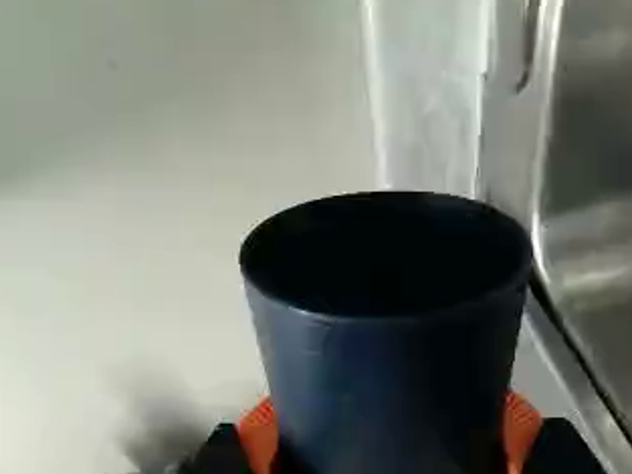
The range from the camera to pixel column 255, row 390 is 66.4 centimetres.
The scene depth at pixel column 180, row 158 is 48.9 centimetres.
Pixel column 390, row 43 lies at roughly 42.1 centimetres from the camera.
Along the camera's viewing axis, pixel column 87, row 61 is 44.4 centimetres out.
The distance between the lens and pixel column 219, row 253 is 54.6 centimetres.
The depth of pixel column 71, row 273 is 54.6 centimetres.
